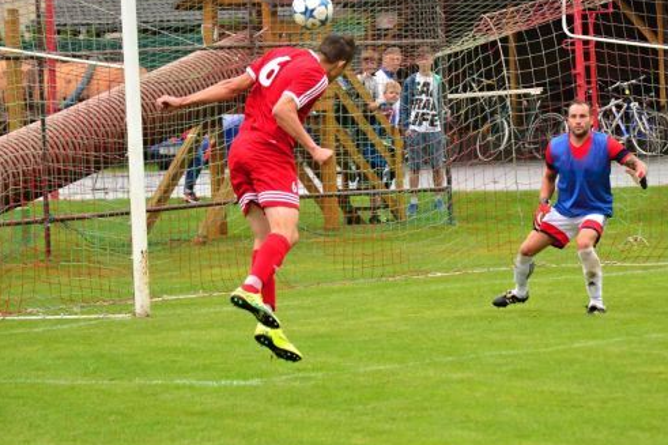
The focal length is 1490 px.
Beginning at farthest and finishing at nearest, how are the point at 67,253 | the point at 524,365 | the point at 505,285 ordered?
the point at 67,253 → the point at 505,285 → the point at 524,365

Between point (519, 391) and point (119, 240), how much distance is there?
10115 millimetres

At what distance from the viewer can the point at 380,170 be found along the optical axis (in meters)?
18.9

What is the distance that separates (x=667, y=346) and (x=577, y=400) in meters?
1.89

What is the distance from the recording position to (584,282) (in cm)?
1410

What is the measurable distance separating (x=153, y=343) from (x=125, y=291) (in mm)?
3926

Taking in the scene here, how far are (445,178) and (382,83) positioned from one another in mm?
1474

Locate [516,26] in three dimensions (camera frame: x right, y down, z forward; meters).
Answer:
(2.25, -2.42, 18.32)

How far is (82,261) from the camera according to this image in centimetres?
1719

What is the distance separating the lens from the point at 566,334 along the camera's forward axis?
1094 centimetres

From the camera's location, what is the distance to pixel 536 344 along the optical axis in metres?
10.5

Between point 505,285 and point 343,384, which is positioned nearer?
point 343,384

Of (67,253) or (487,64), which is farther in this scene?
(487,64)

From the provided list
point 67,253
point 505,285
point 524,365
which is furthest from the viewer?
point 67,253

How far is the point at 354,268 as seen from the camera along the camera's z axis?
16492 mm

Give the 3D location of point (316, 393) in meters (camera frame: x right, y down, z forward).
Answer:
(-0.11, 1.04, 9.06)

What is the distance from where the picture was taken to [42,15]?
17818 mm

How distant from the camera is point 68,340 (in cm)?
1192

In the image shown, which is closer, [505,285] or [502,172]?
[505,285]

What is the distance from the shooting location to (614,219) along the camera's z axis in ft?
60.4

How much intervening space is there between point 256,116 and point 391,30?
913cm

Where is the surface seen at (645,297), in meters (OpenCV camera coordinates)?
(2.69, 0.65, 12.77)

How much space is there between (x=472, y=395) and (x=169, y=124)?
33.0 ft
